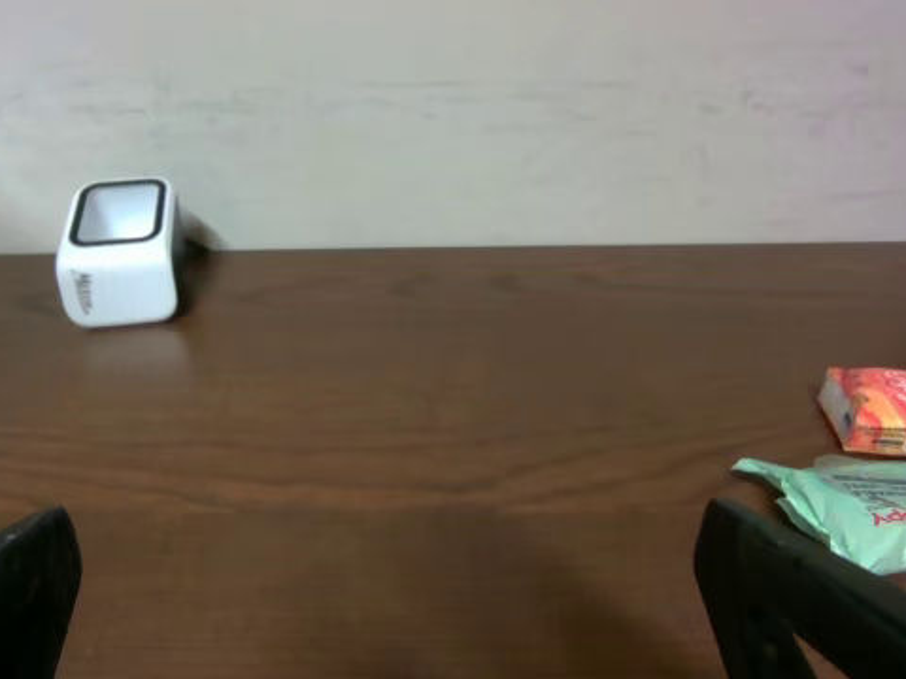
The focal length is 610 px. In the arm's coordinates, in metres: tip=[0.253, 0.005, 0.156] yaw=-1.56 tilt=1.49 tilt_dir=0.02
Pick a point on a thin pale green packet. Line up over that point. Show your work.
Thin pale green packet: pixel (895, 512)
Going straight down, the gripper lands: below the image
Offset right in the image ≈ 0.242 m
Offset up in the image ≈ 0.151 m
Image right, in the arm's axes = (cos(yaw), sin(yaw)) = (cos(-1.56), sin(-1.56)) = (0.011, -1.000)
Image up, in the arm's axes = (-sin(yaw), cos(yaw)) = (1.000, 0.011)
Move = offset right × image right + offset up × image up = 0.242 × (0.011, -1.000) + 0.151 × (1.000, 0.011) = (0.154, -0.240) m
New position = tip + move = (0.253, 0.005) + (0.154, -0.240) = (0.407, -0.235) m
Distance to move = √(0.154² + (-0.240)²) = 0.285 m
Lined up before the move (within 0.02 m)? 0.285 ≥ 0.02, so no
